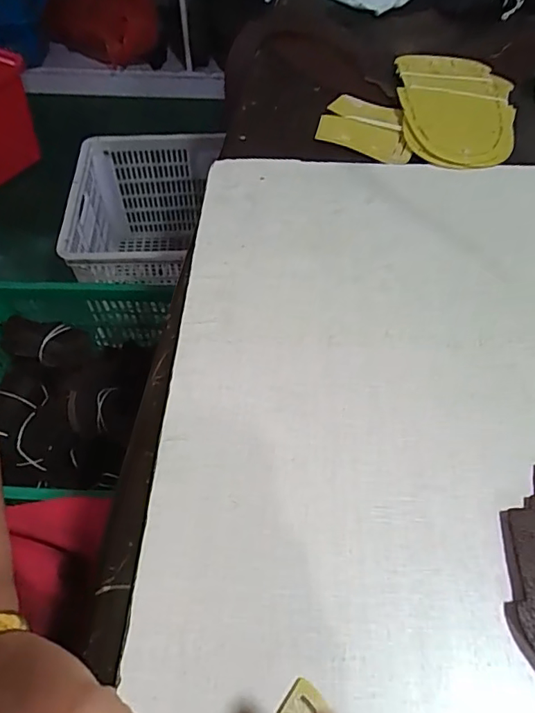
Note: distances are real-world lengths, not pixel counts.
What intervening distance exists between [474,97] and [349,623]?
469 millimetres

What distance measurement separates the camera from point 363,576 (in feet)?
0.750

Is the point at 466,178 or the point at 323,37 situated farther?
the point at 323,37

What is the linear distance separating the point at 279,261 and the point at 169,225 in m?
1.200

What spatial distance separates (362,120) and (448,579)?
38.8 cm

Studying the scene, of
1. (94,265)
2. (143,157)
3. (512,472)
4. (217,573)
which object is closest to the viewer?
(217,573)

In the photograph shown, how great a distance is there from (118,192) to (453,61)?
103.1 centimetres

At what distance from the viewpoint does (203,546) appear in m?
0.235

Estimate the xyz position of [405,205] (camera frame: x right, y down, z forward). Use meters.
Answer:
(0.106, -0.116, 0.387)

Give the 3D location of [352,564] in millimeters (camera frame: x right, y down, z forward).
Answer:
(39, 96, 232)

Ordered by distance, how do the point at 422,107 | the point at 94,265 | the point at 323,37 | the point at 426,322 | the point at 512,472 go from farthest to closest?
the point at 94,265 > the point at 323,37 > the point at 422,107 > the point at 426,322 > the point at 512,472

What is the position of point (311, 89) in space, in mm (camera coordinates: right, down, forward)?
(44, -268, 505)

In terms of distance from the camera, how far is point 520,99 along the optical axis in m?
0.492

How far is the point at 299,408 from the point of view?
282 millimetres

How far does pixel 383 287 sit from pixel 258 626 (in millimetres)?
218

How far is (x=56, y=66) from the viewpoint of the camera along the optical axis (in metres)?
1.990

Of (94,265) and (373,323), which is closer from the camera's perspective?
(373,323)

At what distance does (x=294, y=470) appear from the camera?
26.0 centimetres

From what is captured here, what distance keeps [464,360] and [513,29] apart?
581mm

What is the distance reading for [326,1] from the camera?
0.659 metres

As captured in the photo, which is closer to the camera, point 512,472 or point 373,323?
point 512,472

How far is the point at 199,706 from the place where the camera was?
0.200 metres

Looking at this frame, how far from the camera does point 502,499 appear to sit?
0.250 m
